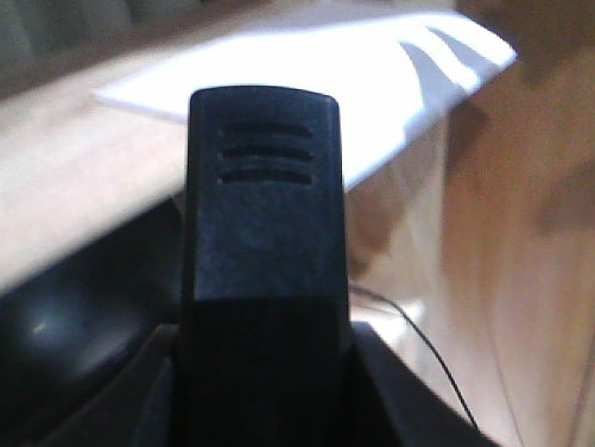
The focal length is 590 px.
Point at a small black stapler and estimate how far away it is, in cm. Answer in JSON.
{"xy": [263, 218], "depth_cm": 10.1}
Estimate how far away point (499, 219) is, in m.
0.709
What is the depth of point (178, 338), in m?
0.094
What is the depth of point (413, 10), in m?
0.519
